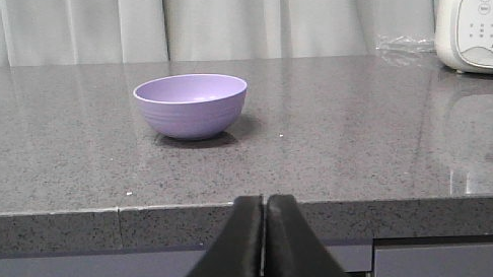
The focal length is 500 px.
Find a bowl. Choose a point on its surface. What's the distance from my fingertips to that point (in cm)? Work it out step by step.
Where the fingertips would meet: at (266, 232), depth ≈ 12.0 cm
Bowl: at (189, 107), depth ≈ 52.9 cm
Ahead = object depth − fingertip depth = 52.9 − 12.0 = 40.9 cm
Right of the fingertips ≈ -8.1 cm
Down from the fingertips ≈ -3.0 cm
Distance = √(ahead² + right² + down²) = √(40.9² + (-8.1)² + (-3.0)²) = 41.8 cm
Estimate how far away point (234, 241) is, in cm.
9.2
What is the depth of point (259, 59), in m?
1.035
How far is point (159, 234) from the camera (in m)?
0.438
